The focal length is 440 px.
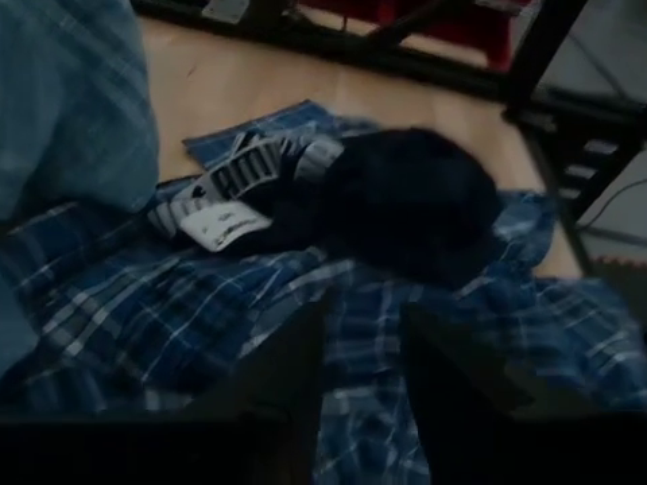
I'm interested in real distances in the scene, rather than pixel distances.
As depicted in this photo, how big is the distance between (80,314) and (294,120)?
312 mm

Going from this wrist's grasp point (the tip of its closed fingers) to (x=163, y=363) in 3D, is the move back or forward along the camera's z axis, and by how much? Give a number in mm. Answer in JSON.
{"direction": "forward", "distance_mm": 94}

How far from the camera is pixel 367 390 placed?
0.704 ft

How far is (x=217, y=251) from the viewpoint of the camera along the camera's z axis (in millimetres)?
241

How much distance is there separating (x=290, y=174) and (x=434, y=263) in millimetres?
113

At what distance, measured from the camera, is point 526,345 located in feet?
0.75

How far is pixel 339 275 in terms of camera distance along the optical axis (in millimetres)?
232

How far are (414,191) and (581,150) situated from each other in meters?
0.53

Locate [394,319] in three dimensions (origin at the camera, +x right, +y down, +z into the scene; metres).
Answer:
(0.038, 0.041, 0.232)

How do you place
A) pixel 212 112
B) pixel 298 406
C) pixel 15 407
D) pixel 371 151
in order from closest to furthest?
1. pixel 298 406
2. pixel 15 407
3. pixel 371 151
4. pixel 212 112

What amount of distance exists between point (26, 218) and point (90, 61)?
95mm

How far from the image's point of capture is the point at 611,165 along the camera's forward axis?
25.72 inches

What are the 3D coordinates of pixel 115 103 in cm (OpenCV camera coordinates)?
(-10.6, -7.1, 22.2)

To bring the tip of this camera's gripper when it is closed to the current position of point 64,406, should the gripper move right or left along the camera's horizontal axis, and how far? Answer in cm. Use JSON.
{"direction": "left", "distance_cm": 12.2}

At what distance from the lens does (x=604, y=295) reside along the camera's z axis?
351 mm

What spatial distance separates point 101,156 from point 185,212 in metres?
0.06

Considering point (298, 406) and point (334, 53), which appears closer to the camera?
point (298, 406)

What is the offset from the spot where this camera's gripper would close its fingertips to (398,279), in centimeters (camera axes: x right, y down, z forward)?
(3.1, 0.1, 13.3)

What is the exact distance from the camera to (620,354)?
0.962ft

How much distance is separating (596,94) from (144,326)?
0.72 meters

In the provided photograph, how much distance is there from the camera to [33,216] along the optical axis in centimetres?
24.2

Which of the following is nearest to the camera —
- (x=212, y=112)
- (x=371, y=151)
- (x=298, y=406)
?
(x=298, y=406)

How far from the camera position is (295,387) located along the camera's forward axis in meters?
0.06

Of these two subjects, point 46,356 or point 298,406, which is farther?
point 46,356

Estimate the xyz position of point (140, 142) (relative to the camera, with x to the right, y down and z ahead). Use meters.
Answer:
(-0.096, -0.053, 0.229)

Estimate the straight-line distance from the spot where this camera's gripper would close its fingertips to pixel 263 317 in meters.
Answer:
0.11
